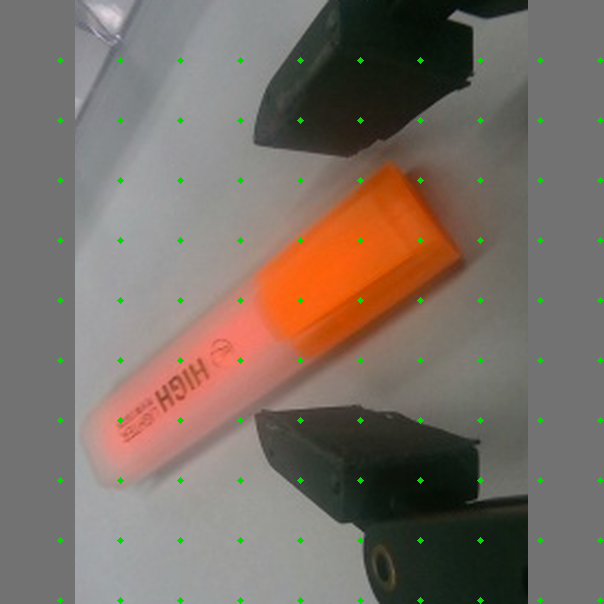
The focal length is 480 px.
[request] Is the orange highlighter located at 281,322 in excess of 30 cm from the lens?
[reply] nope
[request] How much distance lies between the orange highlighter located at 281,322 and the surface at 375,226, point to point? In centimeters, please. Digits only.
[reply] 2.9
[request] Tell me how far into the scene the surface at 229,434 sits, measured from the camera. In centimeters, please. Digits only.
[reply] 13.1
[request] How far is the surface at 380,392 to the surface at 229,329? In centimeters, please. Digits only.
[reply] 3.9
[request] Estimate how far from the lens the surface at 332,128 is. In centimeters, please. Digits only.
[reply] 8.7
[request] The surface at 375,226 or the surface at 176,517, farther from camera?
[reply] surface at 176,517
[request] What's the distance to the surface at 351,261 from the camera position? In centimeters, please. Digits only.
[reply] 9.8
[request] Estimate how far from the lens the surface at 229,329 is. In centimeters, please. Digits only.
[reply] 11.4
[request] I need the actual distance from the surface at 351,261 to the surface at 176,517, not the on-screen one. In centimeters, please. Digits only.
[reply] 9.7
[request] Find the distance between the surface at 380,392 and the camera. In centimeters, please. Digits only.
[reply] 11.0
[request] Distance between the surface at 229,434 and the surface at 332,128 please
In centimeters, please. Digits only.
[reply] 8.5
